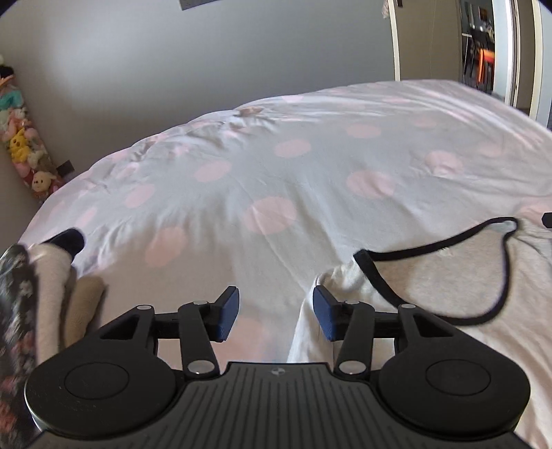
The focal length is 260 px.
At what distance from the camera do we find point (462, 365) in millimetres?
50

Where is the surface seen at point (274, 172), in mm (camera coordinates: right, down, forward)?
(-4, -95, 415)

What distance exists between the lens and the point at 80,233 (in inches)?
11.85

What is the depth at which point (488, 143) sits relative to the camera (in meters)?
0.375

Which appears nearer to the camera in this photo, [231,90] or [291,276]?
[291,276]

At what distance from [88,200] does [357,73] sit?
1554 mm

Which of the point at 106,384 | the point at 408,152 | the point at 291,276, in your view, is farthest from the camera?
the point at 408,152

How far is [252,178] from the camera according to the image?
412 millimetres

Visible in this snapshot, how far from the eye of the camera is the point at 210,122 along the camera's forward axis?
2.215ft

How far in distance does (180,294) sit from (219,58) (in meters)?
1.394

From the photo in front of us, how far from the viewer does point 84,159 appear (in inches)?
52.85

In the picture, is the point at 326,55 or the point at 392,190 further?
the point at 326,55

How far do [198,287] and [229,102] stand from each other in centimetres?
136.1

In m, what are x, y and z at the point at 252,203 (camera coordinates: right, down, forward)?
(-0.035, -0.038, 0.363)

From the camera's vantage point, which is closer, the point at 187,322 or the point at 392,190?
the point at 187,322

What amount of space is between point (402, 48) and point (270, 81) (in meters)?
0.867

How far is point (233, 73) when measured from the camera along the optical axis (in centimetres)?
125.3

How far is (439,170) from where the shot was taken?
34.2 centimetres

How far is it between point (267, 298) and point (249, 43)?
1441 millimetres

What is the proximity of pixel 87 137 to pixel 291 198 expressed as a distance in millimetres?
1637

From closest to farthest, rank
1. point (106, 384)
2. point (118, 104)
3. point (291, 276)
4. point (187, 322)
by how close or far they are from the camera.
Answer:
point (106, 384)
point (187, 322)
point (291, 276)
point (118, 104)

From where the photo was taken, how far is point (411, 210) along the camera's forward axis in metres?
0.296

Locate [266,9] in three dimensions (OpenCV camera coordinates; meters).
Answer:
(-0.056, -1.224, 1.036)
